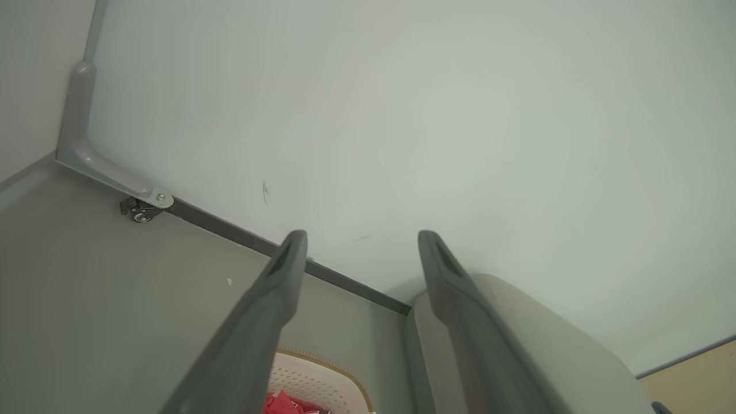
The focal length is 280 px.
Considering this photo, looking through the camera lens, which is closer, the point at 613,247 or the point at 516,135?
the point at 516,135

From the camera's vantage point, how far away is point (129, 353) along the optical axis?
0.41 m

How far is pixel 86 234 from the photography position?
1.585ft

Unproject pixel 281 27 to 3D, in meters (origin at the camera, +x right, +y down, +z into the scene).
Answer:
(-0.133, -0.267, 0.432)

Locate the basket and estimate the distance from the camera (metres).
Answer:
[322, 379], 0.461 metres

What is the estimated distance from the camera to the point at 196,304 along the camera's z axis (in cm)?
53.1

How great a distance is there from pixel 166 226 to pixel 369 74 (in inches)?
20.71

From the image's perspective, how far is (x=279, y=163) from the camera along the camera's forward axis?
57.3cm

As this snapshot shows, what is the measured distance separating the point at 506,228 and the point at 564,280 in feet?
1.13

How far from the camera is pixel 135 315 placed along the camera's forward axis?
1.488 ft

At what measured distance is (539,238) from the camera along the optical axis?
740 millimetres

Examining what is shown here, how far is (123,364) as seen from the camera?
15.84 inches

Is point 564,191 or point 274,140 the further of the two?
point 564,191

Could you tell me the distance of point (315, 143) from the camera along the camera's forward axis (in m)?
0.55

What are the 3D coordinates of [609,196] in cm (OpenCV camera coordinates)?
(58.8, -0.6, 66.5)

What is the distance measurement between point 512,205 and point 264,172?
0.57 metres

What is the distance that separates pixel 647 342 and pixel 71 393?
5.950 feet

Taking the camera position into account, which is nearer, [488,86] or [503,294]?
[488,86]
